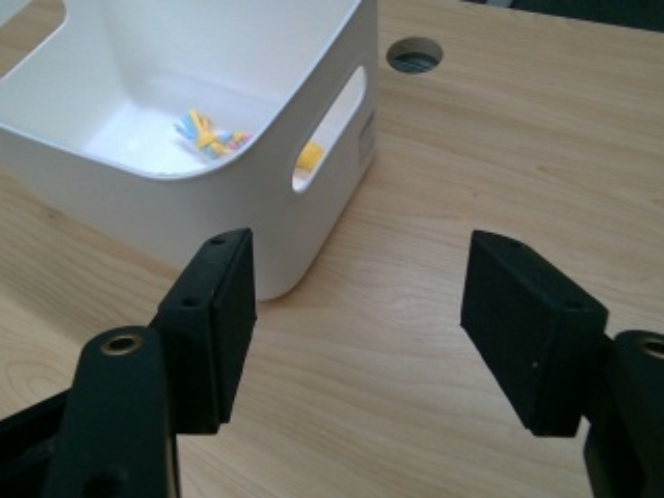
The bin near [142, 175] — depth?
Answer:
0.176 m.
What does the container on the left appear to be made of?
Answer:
Plastic
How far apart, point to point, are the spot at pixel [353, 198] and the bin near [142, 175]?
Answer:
0.184 m.
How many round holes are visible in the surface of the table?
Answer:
One hole
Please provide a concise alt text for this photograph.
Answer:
Two black gripper fingers are positioned above a pale wood-grain table beside a white bin holding a colourful knotted item.
